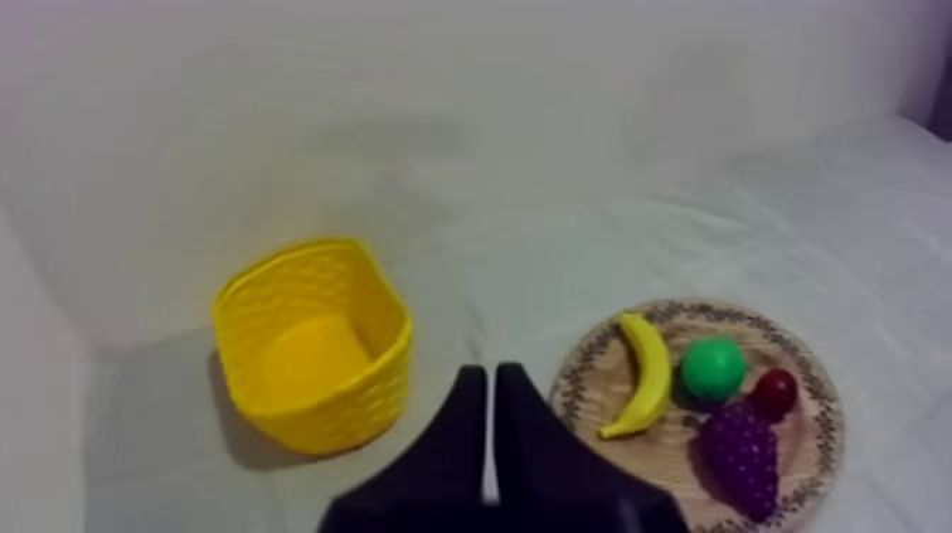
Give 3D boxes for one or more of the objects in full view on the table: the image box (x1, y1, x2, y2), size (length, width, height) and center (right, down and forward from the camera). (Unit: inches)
1. yellow basket: [212, 238, 412, 454]; [9.3, 7.7, 4.5]; [-6.9, 3.5, 22.8] in

